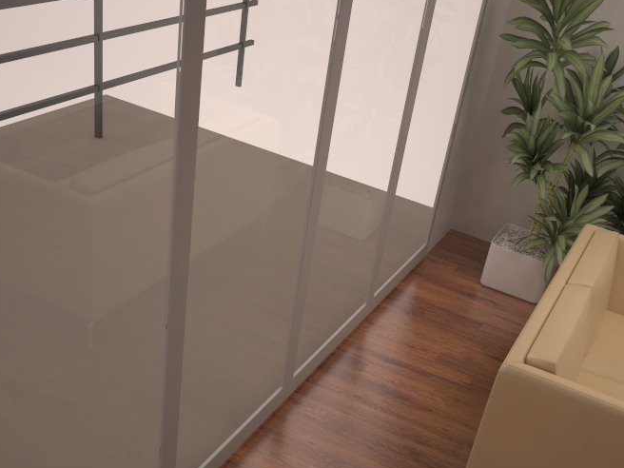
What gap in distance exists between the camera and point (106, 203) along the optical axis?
2331mm

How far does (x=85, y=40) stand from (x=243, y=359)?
5.72ft

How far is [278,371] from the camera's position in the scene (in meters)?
3.93

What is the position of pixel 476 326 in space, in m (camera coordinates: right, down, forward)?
(1.01, 0.56, 5.09)

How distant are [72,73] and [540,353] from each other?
6.96 ft

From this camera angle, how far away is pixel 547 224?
17.8 ft

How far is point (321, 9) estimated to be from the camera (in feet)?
10.4

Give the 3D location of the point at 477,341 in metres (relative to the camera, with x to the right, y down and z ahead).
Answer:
(0.99, 0.63, 4.95)

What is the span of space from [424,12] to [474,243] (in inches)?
93.5

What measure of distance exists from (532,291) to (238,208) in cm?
298

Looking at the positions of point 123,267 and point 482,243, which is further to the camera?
point 482,243

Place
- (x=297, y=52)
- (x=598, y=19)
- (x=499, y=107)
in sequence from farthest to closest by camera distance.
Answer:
1. (x=499, y=107)
2. (x=598, y=19)
3. (x=297, y=52)

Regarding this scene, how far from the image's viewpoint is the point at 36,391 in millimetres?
2294

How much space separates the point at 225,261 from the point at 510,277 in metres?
2.90

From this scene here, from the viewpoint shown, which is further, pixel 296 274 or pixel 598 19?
pixel 598 19

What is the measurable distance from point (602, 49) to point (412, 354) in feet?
7.67

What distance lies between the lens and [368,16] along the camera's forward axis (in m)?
3.57

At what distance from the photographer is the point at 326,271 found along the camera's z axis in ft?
13.5

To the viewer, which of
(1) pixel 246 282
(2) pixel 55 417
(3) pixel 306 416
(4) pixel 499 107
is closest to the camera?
(2) pixel 55 417

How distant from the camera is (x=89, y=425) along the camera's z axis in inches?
102

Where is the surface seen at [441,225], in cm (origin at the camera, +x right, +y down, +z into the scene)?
(93, -6, 603)

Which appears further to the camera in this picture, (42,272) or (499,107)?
(499,107)

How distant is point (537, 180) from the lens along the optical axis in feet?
16.8
